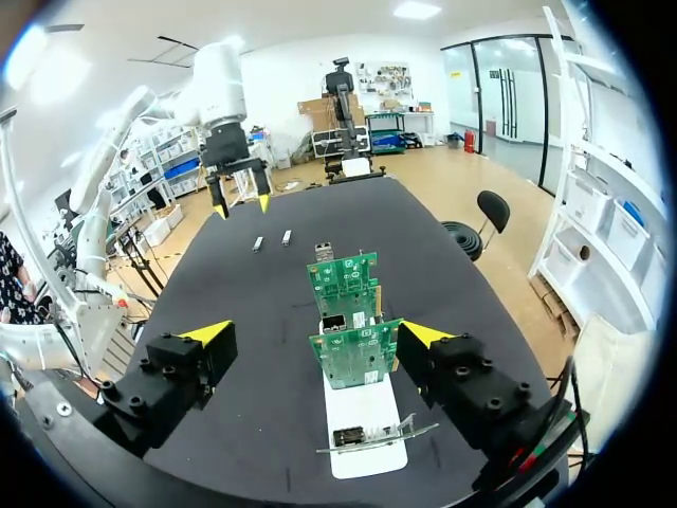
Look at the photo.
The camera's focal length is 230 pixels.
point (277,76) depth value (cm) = 286.5
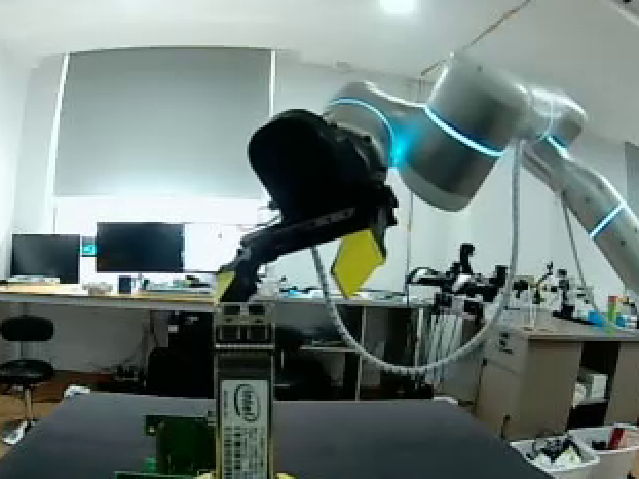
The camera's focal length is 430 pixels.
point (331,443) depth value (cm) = 53.9
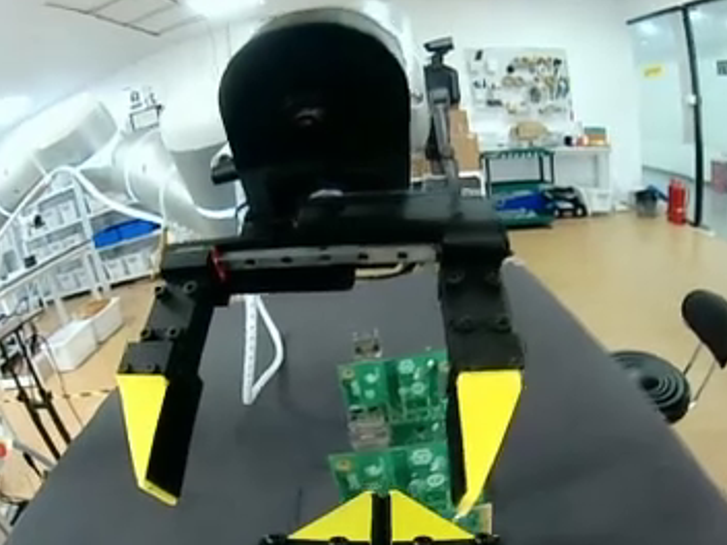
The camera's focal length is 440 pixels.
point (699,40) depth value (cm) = 279.6
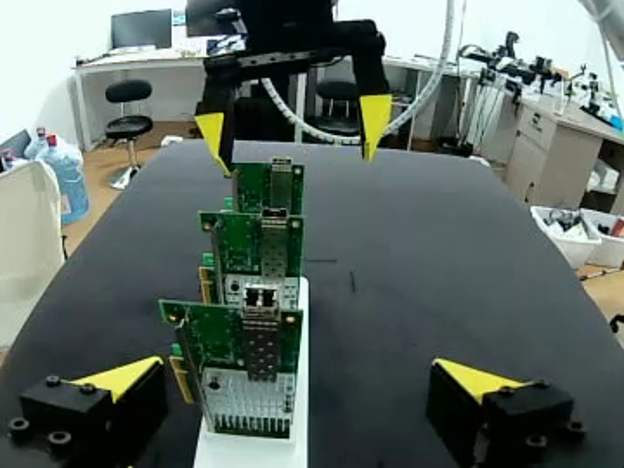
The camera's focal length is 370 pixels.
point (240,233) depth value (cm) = 22.3
